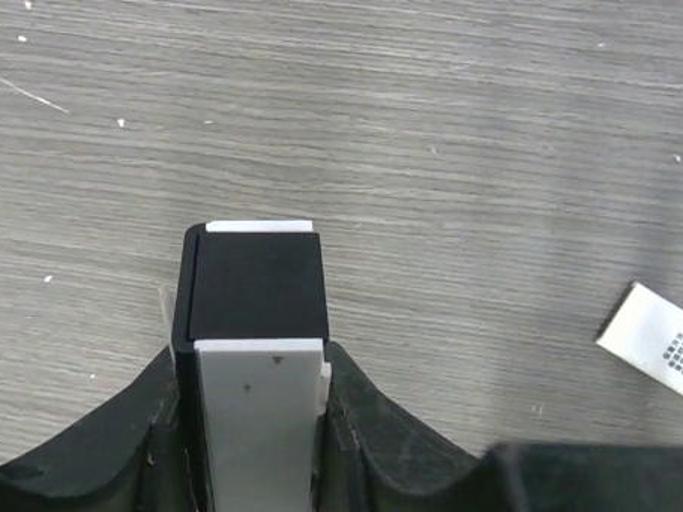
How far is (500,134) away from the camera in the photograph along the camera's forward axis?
272 millimetres

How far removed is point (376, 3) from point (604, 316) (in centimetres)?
15.6

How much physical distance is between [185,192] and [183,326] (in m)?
0.174

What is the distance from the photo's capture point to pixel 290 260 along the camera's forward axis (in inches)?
4.38

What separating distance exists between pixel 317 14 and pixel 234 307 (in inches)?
7.74

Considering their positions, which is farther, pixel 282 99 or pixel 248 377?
pixel 282 99

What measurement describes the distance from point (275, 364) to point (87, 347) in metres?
0.193

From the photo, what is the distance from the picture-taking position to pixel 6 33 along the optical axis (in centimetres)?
26.3

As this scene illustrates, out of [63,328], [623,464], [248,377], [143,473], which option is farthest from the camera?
[63,328]

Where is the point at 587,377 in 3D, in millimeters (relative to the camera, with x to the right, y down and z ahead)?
(99, 49, 274)

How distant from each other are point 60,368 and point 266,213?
0.361 ft

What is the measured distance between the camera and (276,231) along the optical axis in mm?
115

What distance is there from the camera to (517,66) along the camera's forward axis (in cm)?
27.2

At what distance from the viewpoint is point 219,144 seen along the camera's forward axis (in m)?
0.267

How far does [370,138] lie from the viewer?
27.0 cm

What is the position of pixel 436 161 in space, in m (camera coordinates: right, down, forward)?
(0.037, -0.038, 0.271)

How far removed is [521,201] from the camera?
27.2 centimetres

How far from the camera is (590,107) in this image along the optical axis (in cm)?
27.3

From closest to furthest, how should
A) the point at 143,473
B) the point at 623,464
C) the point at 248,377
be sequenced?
the point at 623,464 → the point at 143,473 → the point at 248,377

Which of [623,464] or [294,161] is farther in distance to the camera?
[294,161]

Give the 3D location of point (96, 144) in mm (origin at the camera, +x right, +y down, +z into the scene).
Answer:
(-103, -47, 265)

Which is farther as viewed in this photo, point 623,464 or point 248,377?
point 248,377

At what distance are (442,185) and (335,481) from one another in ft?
0.623
